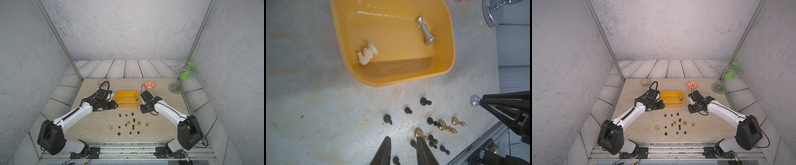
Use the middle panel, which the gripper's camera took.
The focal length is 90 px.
**Question:** From the wrist camera view, how far is the storage box at pixel (395, 66) from the fingertips (m)?
**Answer:** around 0.161 m

**Question:** fingertips to the cream knight at pixel (366, 54), full move in tool frame pls
[m]
**Answer:** left: 0.067 m / up: 0.057 m / forward: 0.129 m

